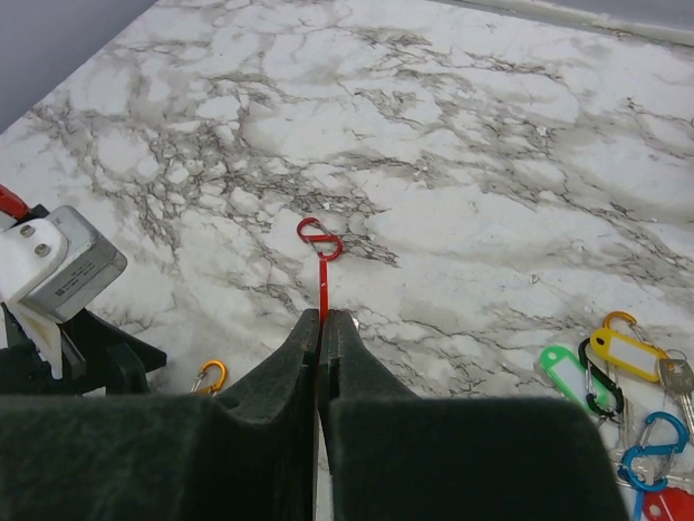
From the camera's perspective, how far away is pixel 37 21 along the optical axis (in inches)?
22.62

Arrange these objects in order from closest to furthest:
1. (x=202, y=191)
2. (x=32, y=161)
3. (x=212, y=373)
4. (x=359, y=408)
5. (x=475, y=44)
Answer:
1. (x=359, y=408)
2. (x=212, y=373)
3. (x=202, y=191)
4. (x=475, y=44)
5. (x=32, y=161)

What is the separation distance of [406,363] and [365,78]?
314mm

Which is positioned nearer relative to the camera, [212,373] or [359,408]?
[359,408]

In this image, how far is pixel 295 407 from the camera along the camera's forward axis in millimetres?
70

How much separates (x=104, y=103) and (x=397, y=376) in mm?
500

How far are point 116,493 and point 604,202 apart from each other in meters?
0.391

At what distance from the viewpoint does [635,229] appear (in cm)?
33.1

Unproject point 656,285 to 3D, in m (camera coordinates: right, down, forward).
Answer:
(0.219, 0.017, 0.307)

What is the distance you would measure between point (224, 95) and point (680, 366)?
19.46 inches

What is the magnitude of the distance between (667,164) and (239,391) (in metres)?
0.403

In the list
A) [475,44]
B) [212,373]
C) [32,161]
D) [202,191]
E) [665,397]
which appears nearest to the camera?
[665,397]

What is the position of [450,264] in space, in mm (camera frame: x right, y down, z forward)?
(81, 4, 346)

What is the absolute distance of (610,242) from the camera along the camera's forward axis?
32.9 centimetres

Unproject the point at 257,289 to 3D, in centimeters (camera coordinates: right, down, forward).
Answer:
(-7.5, 2.4, 36.9)

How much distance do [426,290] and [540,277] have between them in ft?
0.277

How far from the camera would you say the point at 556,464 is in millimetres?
31

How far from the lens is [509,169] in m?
0.380

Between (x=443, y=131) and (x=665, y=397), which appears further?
(x=443, y=131)

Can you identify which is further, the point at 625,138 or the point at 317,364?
the point at 625,138

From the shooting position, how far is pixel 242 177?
436 millimetres

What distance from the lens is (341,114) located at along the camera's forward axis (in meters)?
0.453

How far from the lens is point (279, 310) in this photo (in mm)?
355
